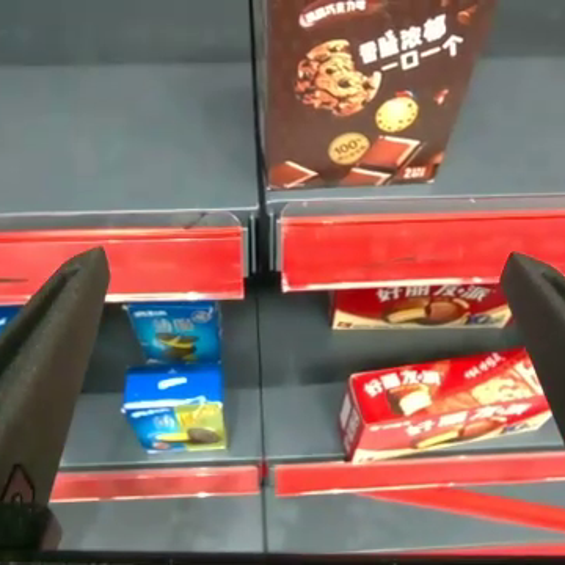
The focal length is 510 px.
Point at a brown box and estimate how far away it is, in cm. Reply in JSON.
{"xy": [366, 60], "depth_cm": 20.6}
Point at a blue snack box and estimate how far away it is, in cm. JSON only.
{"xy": [171, 407], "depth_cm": 49.1}
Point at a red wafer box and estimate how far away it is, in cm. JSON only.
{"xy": [422, 407], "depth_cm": 50.0}
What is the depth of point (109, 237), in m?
0.255
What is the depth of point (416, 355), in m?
0.647
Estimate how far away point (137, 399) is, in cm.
49.3
